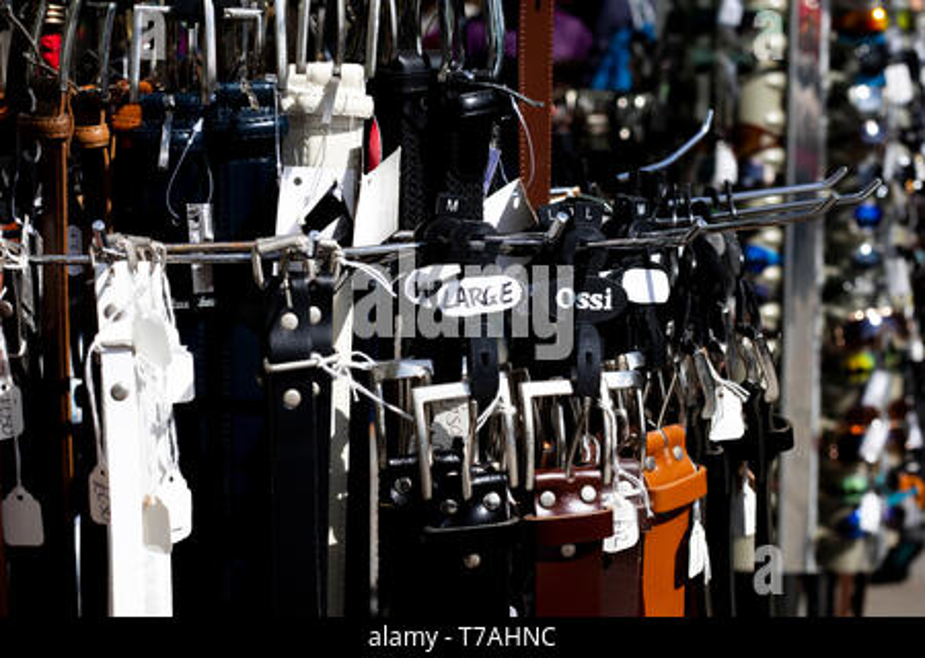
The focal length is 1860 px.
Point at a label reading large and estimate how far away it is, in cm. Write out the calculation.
Position in the image: (461, 290)
Edge pixels: (405, 286), (521, 297)
Apparent size = √((521 - 405)² + (297 - 286)²) = 117 px
Physical size ≈ 7.1 cm
Distance from the camera = focal length × physical size / apparent size = 1860 × 7.1 / 117 = 112.9 cm
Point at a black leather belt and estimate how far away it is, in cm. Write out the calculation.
Position in the image: (297, 445)
Edge pixels: (297, 276), (297, 613)
Apparent size = 613 - 276 = 337 px
Physical size ≈ 20.2 cm
Distance from the camera = focal length × physical size / apparent size = 1860 × 20.2 / 337 = 111.5 cm
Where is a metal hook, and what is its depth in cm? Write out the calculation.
Position in the image: (675, 153)
Edge pixels: (621, 181), (712, 124)
Apparent size = √((712 - 621)² + (181 - 124)²) = 107 px
Physical size ≈ 8.4 cm
Distance from the camera = focal length × physical size / apparent size = 1860 × 8.4 / 107 = 146.0 cm
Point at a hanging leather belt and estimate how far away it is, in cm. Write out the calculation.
Position in the image: (54, 319)
Edge pixels: (50, 89), (66, 607)
Apparent size = √((66 - 50)² + (607 - 89)²) = 518 px
Physical size ≈ 33.0 cm
Distance from the camera = focal length × physical size / apparent size = 1860 × 33.0 / 518 = 118.5 cm
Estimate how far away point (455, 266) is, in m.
1.147
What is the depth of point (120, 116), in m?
1.205
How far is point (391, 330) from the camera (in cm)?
118.7
